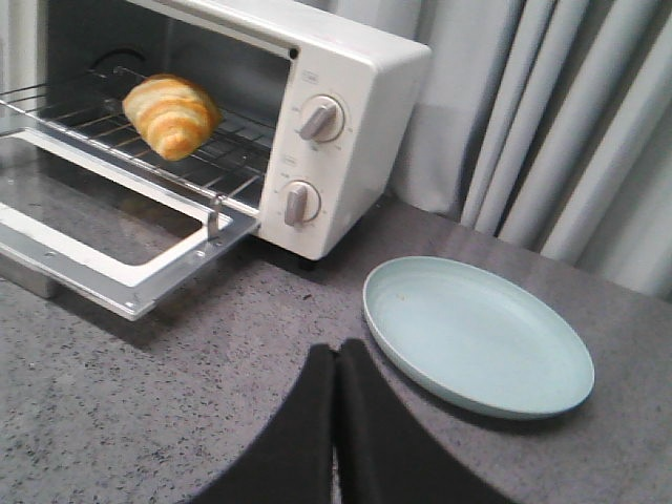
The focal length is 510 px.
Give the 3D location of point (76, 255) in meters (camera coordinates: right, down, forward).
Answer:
(-0.186, 0.010, 0.366)

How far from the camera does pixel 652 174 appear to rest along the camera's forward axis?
61.9cm

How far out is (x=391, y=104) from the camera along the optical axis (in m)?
0.457

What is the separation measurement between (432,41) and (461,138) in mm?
126

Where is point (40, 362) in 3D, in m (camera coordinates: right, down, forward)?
(-0.184, 0.075, 0.319)

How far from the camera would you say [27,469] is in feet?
0.848

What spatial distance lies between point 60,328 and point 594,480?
0.376 metres

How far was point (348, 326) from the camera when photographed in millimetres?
430

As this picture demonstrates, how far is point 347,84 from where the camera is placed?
38.6cm

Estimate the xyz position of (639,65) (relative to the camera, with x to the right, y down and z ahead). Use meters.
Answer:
(0.337, -0.197, 0.582)

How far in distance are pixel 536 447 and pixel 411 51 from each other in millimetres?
350

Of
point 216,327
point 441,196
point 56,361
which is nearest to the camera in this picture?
point 56,361

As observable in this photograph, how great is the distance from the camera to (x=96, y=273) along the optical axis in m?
0.355

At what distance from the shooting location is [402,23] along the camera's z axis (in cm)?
63.6

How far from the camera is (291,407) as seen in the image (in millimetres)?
85

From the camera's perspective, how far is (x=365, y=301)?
0.426m

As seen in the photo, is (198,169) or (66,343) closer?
(66,343)

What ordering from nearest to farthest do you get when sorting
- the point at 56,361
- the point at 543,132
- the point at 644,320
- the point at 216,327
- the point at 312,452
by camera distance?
the point at 312,452 → the point at 56,361 → the point at 216,327 → the point at 644,320 → the point at 543,132

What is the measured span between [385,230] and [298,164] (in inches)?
8.29

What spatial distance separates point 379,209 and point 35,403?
44.5 cm

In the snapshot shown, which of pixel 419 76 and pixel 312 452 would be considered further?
pixel 419 76

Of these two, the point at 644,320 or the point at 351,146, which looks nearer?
the point at 351,146

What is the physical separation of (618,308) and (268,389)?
438 mm
